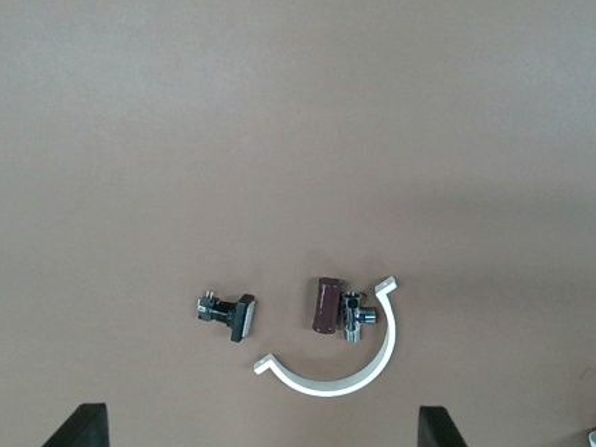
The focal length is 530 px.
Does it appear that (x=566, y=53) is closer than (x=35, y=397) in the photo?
Yes

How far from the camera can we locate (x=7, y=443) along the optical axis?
0.674 metres

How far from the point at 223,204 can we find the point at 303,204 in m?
0.093

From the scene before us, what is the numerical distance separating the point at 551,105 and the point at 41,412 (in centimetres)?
72.0

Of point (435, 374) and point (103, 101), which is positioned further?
point (435, 374)

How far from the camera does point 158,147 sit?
599 mm

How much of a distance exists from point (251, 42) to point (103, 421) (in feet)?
1.628

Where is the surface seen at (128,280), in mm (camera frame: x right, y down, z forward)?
(-204, 69, 629)

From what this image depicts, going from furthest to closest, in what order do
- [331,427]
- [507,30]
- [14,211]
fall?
[331,427]
[14,211]
[507,30]

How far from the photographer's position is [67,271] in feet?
2.062

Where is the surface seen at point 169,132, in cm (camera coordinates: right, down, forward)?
(-14.6, -10.2, 59.6)

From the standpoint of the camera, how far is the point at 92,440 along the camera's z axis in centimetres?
13.8

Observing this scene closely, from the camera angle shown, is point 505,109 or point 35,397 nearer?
point 505,109

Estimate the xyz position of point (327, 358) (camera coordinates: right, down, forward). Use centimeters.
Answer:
(3.7, 16.5, 64.3)

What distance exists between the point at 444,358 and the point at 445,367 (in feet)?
0.042

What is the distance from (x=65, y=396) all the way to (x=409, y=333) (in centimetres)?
44.0

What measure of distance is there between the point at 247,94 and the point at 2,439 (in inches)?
21.47

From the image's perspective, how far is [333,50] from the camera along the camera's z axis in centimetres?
57.6

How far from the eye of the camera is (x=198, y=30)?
1.885 ft

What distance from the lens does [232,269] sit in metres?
0.624

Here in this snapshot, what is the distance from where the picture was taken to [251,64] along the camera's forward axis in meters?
0.580

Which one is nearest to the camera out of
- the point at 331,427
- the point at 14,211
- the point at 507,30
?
the point at 507,30

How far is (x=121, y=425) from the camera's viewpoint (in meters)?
0.666
